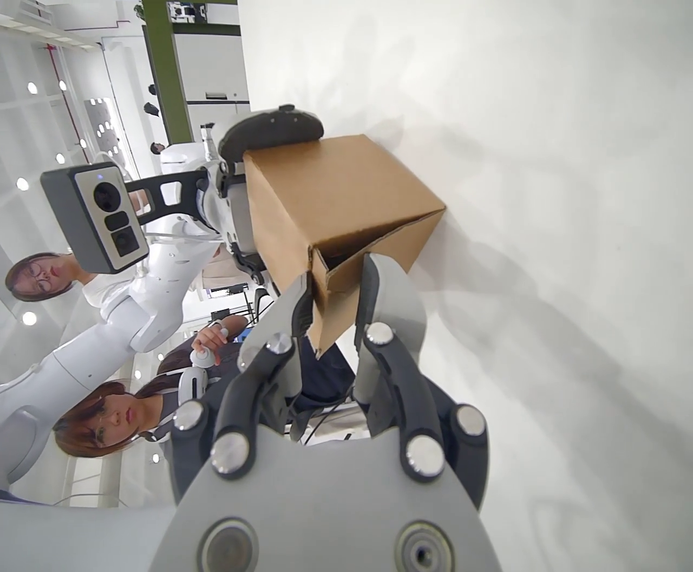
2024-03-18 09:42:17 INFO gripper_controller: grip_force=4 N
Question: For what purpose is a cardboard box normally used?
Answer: A cardboard box is normally used for storing, packing or transporting goods.

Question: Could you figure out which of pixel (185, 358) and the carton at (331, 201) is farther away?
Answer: Pixel (185, 358), by depth.

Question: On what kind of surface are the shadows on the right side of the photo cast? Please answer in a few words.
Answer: A plain white surface.

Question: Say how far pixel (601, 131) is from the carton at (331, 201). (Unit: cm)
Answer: I'd say 10.0 centimeters.

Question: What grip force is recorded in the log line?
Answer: The recorded grip force is 4 N.

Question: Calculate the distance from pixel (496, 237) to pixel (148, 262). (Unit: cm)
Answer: About 40.7 centimeters.

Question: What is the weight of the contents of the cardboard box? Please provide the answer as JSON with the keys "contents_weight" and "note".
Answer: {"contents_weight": null, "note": "The weight cannot be determined from the photo."}

